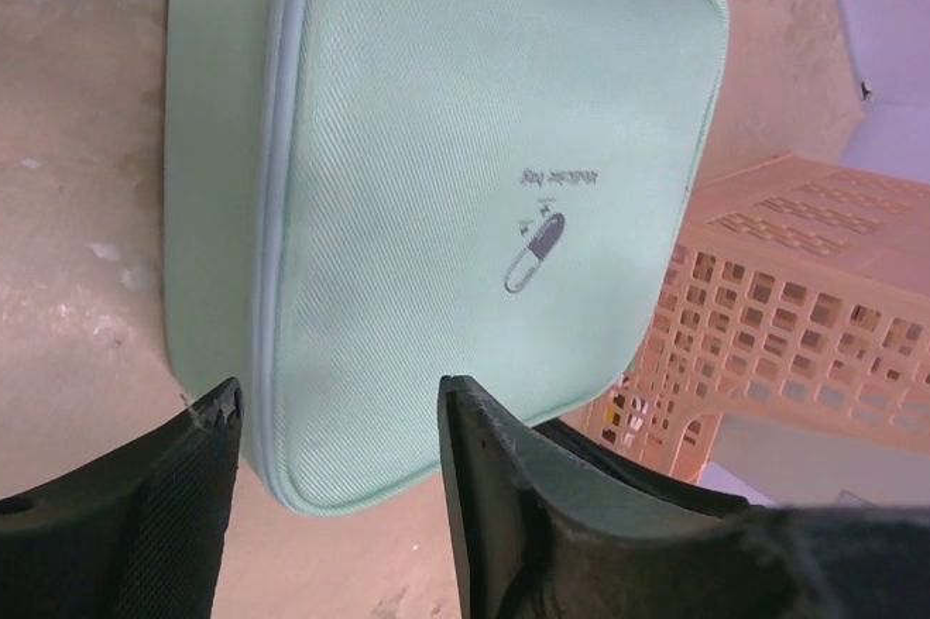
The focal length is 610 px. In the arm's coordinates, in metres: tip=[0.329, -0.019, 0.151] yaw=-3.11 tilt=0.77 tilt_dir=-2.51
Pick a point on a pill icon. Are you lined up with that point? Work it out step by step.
Pill icon: at (544, 241)
Spot straight below the gripper: (222, 291)
Offset right in the image ≈ 0.136 m
Offset up in the image ≈ -0.005 m, ignoring height (the point only appears above the landing spot because of the viewpoint)
Image right, in the arm's axes = (cos(yaw), sin(yaw)) = (cos(-3.11), sin(-3.11)) = (-1.000, -0.032)
Image up, in the arm's axes = (-sin(yaw), cos(yaw)) = (0.032, -1.000)
Move = offset right · image right + offset up · image up = 0.136 · (-1.000, -0.032) + (-0.005) · (0.032, -1.000) = (-0.136, 0.001) m
Target = tip + move = (0.329, -0.019) + (-0.136, 0.001) = (0.193, -0.018) m
Distance to move = √((-0.136)² + 0.001²) = 0.136 m
Lined up (within 0.02 m)? 0.136 ≥ 0.02, so no
